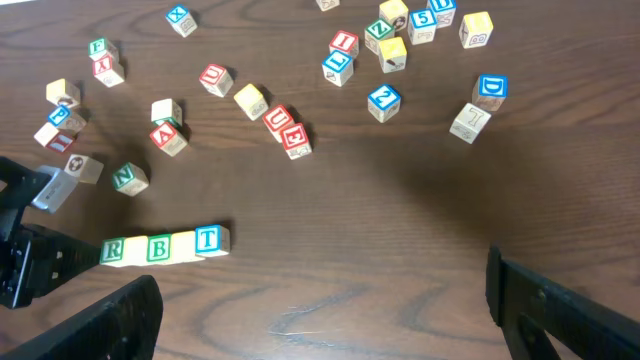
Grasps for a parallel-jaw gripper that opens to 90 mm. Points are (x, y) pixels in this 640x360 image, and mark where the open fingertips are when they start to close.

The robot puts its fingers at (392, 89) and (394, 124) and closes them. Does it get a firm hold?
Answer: Yes

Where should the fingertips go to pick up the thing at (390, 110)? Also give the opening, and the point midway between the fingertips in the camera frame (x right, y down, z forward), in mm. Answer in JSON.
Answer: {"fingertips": [[362, 124], [404, 91]], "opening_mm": 72, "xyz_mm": [87, -91, 420]}

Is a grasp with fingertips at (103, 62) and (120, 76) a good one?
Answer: No

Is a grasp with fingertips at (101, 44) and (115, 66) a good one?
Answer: No

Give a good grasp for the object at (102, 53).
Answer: [[90, 61], [126, 49]]

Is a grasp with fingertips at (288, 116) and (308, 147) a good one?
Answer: No

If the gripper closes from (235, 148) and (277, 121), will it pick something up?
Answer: No

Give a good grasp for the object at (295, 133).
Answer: [[273, 148], [307, 124]]

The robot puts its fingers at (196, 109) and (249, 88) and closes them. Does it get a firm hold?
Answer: No

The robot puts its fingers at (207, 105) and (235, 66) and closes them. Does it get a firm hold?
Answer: Yes

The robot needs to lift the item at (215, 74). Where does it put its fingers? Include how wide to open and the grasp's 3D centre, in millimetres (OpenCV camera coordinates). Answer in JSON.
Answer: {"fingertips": [[204, 104], [234, 66]], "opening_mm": 73, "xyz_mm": [-142, -137, 474]}

